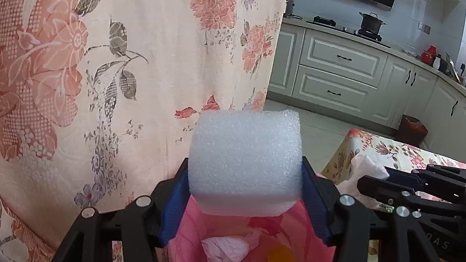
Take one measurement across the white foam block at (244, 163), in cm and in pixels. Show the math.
True span ≈ 5.9 cm
Edges: (188, 163), (301, 163)
Apparent span = 301 - 188 = 113 px
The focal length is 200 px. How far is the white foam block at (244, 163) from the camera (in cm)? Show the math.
Depth = focal length * true span / apparent span = 200 * 5.9 / 113 = 10.4 cm
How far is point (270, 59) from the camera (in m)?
0.579
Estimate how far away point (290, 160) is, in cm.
10.2
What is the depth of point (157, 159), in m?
0.233
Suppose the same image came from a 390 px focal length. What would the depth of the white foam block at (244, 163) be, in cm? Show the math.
Depth = focal length * true span / apparent span = 390 * 5.9 / 113 = 20.4 cm
